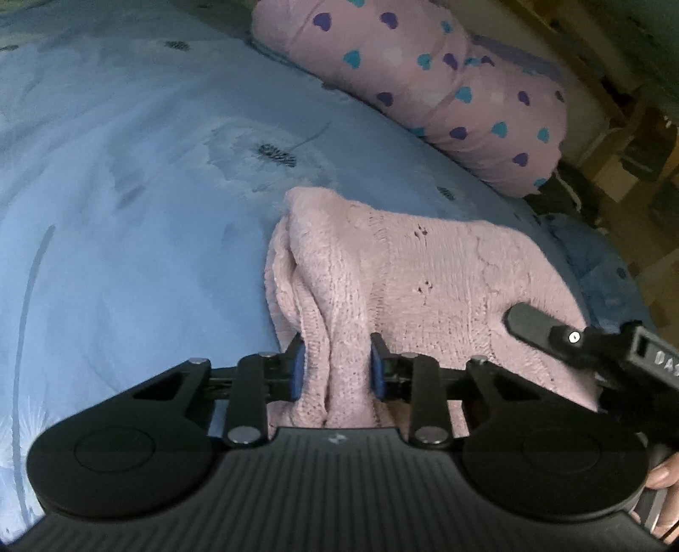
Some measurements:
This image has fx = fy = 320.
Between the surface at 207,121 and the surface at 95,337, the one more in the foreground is the surface at 95,337.
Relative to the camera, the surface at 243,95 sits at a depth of 16.1in.
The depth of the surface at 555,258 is 29.0in.
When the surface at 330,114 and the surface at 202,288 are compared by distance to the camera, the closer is the surface at 202,288.
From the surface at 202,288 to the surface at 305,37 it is 24.8in.
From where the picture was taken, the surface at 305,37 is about 21.9in away.
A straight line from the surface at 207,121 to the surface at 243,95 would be 5.1in long.
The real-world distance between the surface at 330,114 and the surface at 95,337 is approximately 20.1in.
